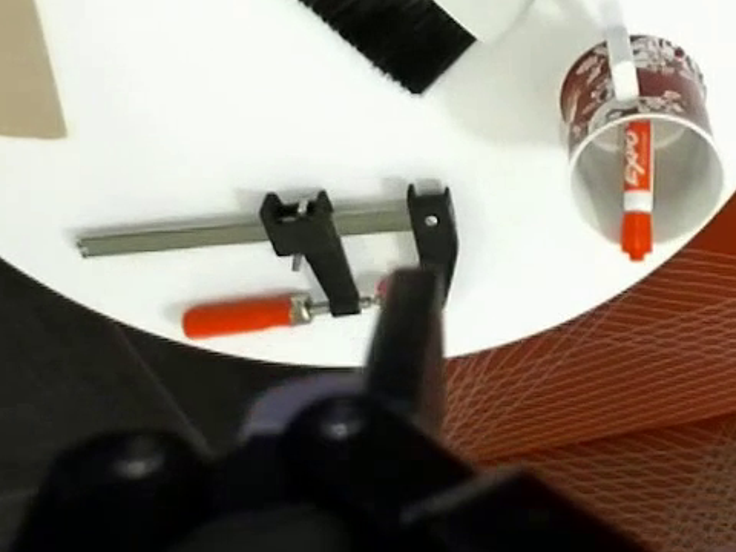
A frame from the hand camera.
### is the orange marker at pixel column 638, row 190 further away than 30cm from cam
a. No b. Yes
b

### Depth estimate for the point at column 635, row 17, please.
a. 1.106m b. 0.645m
b

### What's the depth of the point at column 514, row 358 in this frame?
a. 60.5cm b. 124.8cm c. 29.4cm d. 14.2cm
b

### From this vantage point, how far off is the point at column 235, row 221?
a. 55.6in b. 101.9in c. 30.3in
c

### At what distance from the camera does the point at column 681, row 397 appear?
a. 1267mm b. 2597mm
a

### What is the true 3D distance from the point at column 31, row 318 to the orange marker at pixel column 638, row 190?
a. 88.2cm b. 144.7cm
b

